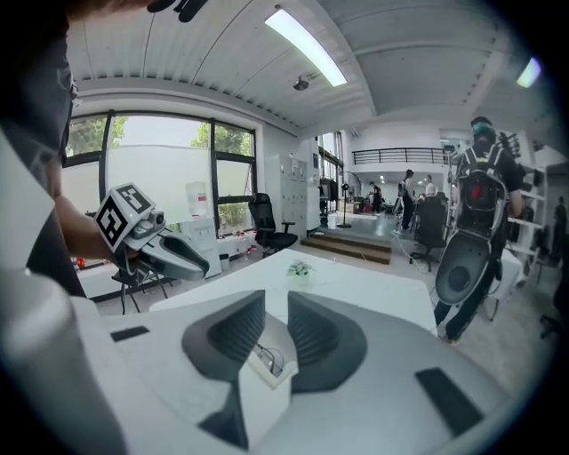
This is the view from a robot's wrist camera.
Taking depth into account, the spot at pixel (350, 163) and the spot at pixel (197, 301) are 6.36 m apart.
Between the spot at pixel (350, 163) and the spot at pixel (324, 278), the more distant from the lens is the spot at pixel (350, 163).
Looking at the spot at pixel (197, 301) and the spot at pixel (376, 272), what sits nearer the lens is the spot at pixel (197, 301).
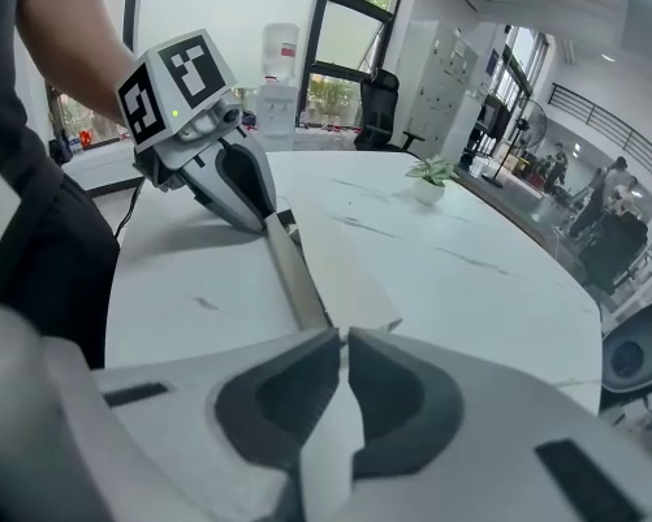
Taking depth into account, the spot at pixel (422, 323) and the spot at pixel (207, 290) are 0.20 m apart.
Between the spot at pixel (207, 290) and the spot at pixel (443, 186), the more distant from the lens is the spot at pixel (443, 186).
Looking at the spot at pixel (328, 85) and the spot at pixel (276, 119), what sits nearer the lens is the spot at pixel (276, 119).
